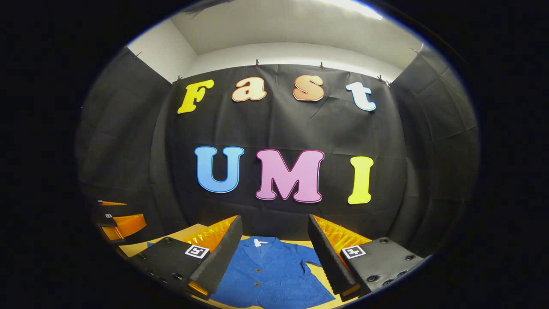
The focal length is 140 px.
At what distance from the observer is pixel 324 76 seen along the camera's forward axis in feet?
2.585

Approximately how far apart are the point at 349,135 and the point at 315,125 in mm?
212

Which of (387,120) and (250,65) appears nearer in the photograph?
(387,120)

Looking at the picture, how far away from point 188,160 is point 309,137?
782 millimetres

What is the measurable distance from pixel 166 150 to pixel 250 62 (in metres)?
1.063

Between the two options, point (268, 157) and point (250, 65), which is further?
point (250, 65)

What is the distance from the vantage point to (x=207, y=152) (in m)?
0.761

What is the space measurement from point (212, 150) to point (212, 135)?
113mm

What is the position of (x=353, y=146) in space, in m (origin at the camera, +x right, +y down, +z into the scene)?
(0.443, -0.073, 0.695)

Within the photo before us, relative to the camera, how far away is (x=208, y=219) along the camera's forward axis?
0.759 metres

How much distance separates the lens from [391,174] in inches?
25.21

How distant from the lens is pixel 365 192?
2.126ft

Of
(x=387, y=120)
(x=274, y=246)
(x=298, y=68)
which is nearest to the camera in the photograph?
(x=274, y=246)

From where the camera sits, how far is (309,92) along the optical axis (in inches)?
30.33

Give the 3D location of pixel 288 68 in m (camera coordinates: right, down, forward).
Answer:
(0.089, -0.767, 0.816)

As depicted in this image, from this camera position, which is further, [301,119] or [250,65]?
[250,65]

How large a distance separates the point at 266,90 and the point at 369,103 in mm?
741

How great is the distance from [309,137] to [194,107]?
0.816 meters

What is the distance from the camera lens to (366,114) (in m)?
0.712

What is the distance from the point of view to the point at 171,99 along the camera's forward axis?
2.518 ft

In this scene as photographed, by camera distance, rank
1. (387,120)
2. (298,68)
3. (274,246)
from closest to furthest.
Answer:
(274,246)
(387,120)
(298,68)

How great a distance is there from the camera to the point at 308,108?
75.1 cm

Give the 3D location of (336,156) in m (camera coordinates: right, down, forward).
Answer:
(0.326, -0.014, 0.695)
